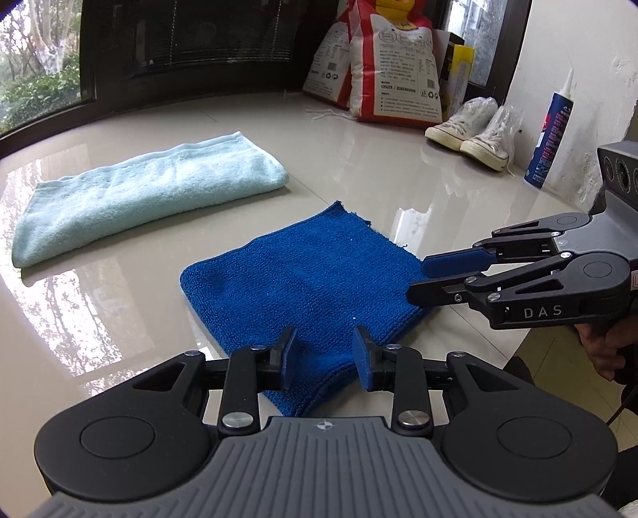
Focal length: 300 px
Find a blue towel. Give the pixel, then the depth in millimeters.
[307, 275], 210 mm
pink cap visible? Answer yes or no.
No.
